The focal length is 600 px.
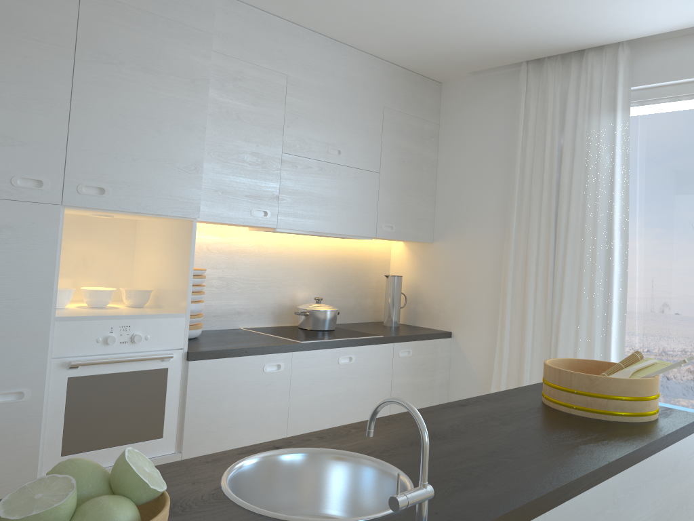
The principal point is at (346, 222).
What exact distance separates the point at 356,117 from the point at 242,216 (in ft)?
3.42

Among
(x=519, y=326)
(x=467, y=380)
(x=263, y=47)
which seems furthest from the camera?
(x=467, y=380)

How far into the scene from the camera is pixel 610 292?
10.7 feet

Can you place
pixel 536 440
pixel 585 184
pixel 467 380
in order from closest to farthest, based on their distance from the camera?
1. pixel 536 440
2. pixel 585 184
3. pixel 467 380

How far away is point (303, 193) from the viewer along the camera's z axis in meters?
3.41

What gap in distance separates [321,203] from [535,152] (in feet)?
4.46

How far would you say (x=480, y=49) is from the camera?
3.60 m

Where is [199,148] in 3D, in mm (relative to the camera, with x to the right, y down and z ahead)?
(-668, -334, 2717)

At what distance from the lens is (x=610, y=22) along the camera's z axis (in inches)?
122

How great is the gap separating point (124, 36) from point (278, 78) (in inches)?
38.4

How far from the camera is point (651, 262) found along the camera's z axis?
3305 mm

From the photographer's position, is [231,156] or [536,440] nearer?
[536,440]

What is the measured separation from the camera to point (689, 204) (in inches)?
126

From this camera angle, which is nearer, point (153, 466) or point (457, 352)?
point (153, 466)

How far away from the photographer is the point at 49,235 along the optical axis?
2.27m

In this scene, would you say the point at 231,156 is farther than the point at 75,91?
Yes

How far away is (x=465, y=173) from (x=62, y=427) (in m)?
2.85

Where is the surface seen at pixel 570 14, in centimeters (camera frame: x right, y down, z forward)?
(112, -105, 302)

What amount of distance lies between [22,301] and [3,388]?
1.03 ft

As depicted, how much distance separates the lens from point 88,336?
2393 millimetres

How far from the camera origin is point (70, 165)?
2322mm

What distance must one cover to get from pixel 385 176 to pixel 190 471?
2.82 metres

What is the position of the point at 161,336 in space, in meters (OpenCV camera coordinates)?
(-0.81, 0.50, 2.61)
